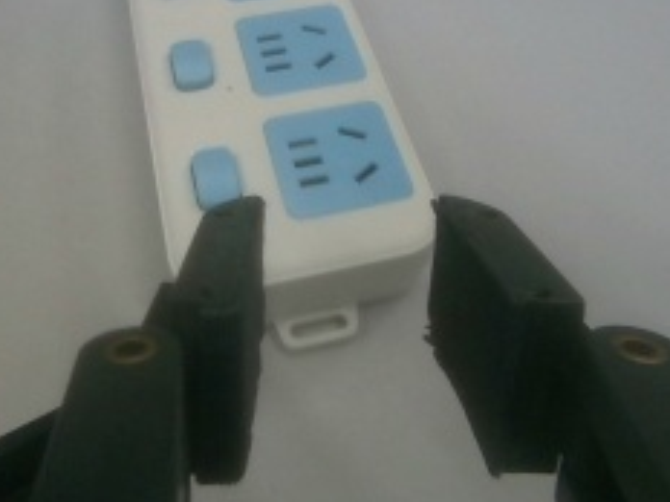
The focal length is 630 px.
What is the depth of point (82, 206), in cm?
19.5
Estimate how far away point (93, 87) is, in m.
0.220
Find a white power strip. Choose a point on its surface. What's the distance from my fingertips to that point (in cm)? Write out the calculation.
Where the fingertips would meet: pixel (343, 241), depth: about 11.2 cm
White power strip: pixel (270, 111), depth: about 17.9 cm
Ahead = object depth - fingertip depth = 17.9 - 11.2 = 6.7 cm
Right of the fingertips: about -1.5 cm
Down from the fingertips: about -3.3 cm
Total distance = sqrt(ahead^2 + right^2 + down^2) = sqrt(6.7^2 + (-1.5)^2 + (-3.3)^2) = 7.6 cm
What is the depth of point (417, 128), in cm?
21.5
